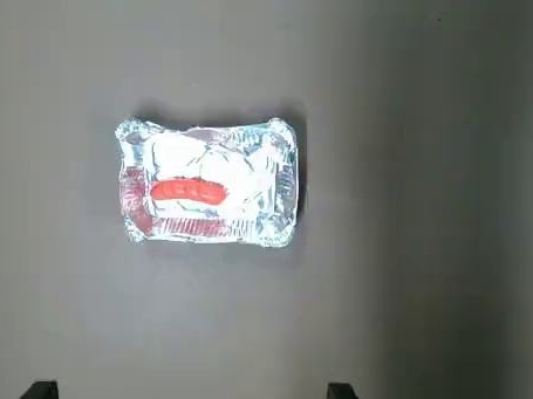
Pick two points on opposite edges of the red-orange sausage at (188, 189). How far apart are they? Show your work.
True size ≈ 10.0 cm
Opposite edges: (152, 186), (226, 194)
Size in the image = sqrt((226 - 152)^2 + (194 - 186)^2) = 74 px
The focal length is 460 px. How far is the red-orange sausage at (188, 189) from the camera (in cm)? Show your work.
Depth = focal length * true size / size in the image = 460 * 10.0 / 74 = 62.2 cm
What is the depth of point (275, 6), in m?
0.56
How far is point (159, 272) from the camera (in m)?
0.65
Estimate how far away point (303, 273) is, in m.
0.63
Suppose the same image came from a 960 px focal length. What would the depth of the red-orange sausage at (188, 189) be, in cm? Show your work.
Depth = focal length * true size / size in the image = 960 * 10.0 / 74 = 129.7 cm
